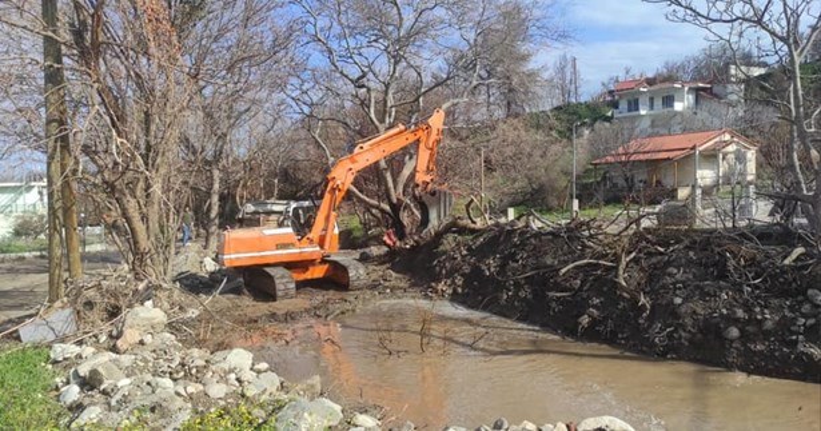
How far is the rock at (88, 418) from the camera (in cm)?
578.9
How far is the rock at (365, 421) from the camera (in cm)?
606.4
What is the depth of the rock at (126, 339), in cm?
875.4
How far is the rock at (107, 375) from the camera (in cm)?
685.9
